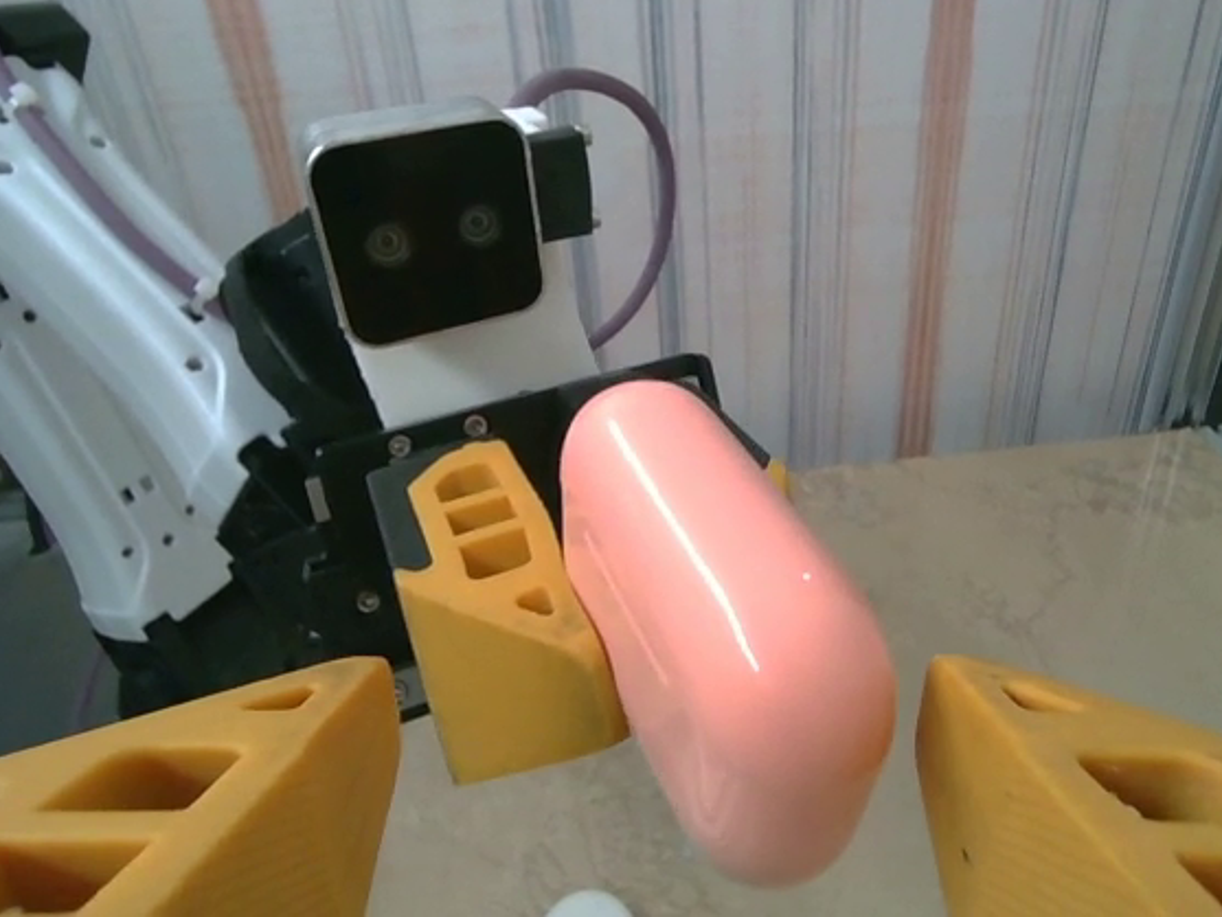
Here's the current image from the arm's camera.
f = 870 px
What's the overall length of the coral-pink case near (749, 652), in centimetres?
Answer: 6.1 centimetres
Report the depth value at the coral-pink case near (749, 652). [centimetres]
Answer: 8.6 centimetres
